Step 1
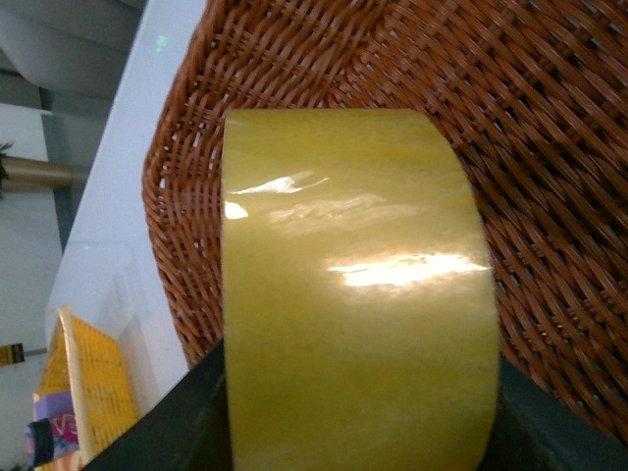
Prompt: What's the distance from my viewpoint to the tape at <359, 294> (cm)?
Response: 6.5 centimetres

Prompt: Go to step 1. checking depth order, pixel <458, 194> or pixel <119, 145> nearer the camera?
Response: pixel <458, 194>

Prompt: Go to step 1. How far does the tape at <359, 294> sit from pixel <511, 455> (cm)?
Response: 4.1 centimetres

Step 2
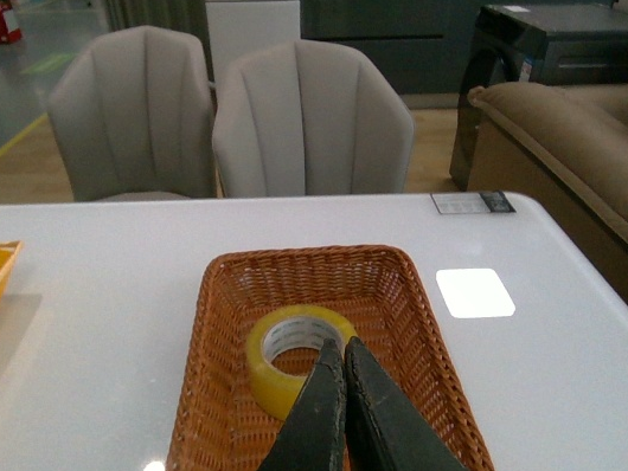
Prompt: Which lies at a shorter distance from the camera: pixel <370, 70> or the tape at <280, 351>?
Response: the tape at <280, 351>

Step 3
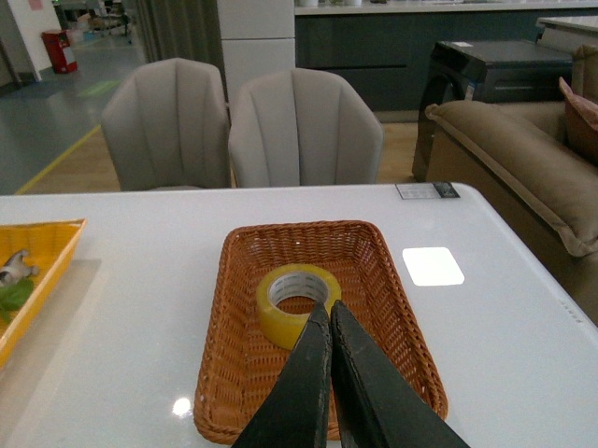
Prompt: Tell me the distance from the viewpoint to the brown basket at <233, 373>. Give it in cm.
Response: 42.4 centimetres

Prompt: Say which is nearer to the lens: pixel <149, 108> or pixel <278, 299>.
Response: pixel <278, 299>

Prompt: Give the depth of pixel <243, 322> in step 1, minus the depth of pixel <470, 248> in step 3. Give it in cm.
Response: -61.9 centimetres

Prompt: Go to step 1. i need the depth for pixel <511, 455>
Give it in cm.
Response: 6.9 centimetres

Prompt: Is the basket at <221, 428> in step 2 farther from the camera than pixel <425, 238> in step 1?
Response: yes

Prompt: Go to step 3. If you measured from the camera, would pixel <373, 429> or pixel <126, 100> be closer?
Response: pixel <373, 429>

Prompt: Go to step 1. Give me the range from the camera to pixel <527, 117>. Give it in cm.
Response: 12.7 centimetres

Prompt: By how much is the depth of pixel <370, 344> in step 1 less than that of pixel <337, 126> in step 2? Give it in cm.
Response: 104.1 centimetres

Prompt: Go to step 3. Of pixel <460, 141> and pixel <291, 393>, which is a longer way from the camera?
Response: pixel <460, 141>

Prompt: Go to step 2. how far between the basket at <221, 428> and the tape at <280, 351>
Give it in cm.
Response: 10.7 centimetres

